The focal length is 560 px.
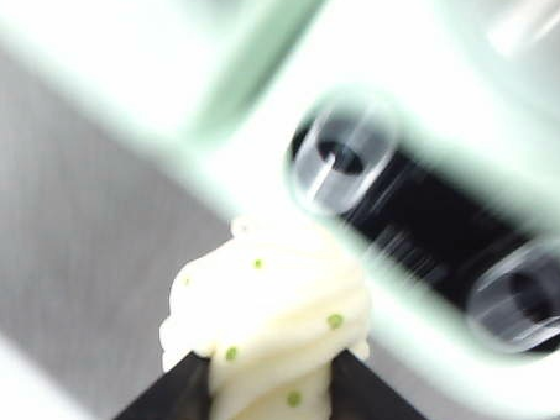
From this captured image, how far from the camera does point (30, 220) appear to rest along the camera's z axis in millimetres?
310

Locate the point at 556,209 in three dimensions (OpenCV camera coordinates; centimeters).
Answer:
(10.2, 0.0, 21.0)

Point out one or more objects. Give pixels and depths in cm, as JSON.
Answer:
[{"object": "ridged bun", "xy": [268, 360], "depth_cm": 11.7}]

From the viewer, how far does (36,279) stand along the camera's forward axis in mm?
308

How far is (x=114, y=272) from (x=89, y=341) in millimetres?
40

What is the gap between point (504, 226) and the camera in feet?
0.697

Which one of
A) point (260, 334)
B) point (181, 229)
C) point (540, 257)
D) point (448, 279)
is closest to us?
point (260, 334)

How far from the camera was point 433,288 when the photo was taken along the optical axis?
21.8cm

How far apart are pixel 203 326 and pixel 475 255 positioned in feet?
0.427

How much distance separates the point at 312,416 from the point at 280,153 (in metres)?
0.130

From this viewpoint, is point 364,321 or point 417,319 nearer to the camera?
point 364,321

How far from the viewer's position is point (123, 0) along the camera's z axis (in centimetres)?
20.8

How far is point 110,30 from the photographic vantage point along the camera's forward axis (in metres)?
0.210

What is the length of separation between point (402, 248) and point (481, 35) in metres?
0.084

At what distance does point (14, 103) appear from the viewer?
1.033 feet

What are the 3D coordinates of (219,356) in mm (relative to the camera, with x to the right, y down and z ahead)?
(-13, 31, 118)

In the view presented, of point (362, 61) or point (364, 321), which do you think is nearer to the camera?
point (364, 321)

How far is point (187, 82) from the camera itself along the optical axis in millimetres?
206
